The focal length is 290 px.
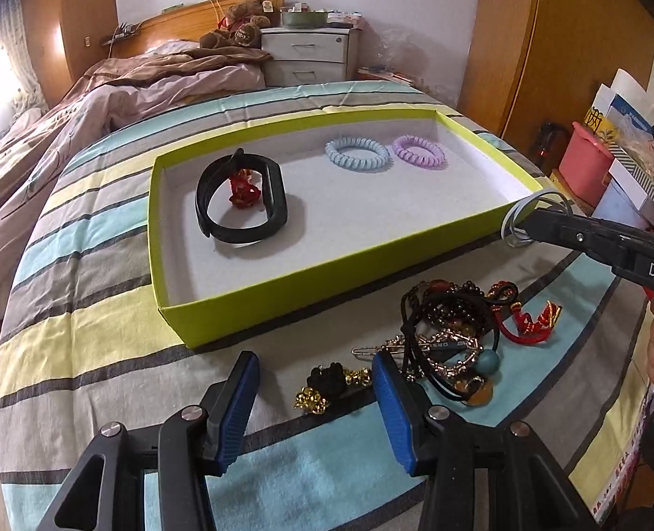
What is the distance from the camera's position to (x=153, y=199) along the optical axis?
5.97 inches

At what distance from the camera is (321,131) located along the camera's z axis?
236 mm

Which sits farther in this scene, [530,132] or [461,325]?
[530,132]

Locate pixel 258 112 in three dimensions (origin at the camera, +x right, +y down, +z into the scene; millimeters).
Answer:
(-85, -195, 316)

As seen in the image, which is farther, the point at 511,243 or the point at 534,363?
the point at 511,243

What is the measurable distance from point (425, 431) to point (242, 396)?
0.061m

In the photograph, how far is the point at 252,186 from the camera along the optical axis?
0.185m

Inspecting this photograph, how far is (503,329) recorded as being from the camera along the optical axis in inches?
5.40

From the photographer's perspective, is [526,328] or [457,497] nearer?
[457,497]

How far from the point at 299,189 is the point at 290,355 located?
0.122 meters

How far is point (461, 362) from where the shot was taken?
0.388 feet

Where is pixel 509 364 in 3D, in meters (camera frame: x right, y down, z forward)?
(0.099, 0.051, 0.124)

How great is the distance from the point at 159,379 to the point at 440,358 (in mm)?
137

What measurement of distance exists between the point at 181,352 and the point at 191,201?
119 mm

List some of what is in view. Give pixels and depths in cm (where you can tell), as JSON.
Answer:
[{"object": "pink bin", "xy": [586, 164]}, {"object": "wooden wardrobe", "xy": [567, 52]}, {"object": "blue coil tie", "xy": [356, 154]}, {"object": "gold-and-black trinket", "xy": [326, 384], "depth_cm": 10.7}, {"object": "purple coil tie", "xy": [419, 151]}, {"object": "black wristband", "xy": [242, 201], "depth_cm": 18.4}]

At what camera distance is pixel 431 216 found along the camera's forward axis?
19.3 centimetres

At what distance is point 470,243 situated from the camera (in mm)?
180

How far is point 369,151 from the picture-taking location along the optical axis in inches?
9.73
